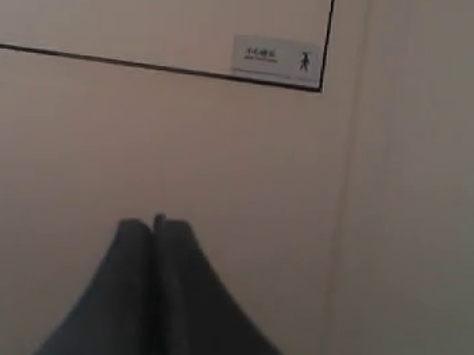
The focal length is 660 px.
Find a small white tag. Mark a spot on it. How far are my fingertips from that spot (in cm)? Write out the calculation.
Where the fingertips would meet: pixel (151, 267), depth ≈ 12.0 cm
Small white tag: pixel (259, 58), depth ≈ 104.7 cm
Ahead = object depth − fingertip depth = 104.7 − 12.0 = 92.7 cm
Right of the fingertips ≈ 18.4 cm
Down from the fingertips ≈ -8.1 cm
Total distance = √(ahead² + right² + down²) = √(92.7² + 18.4² + (-8.1)²) = 94.9 cm
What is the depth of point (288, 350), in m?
1.023
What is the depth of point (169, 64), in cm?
106.9
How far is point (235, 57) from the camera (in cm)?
105.3
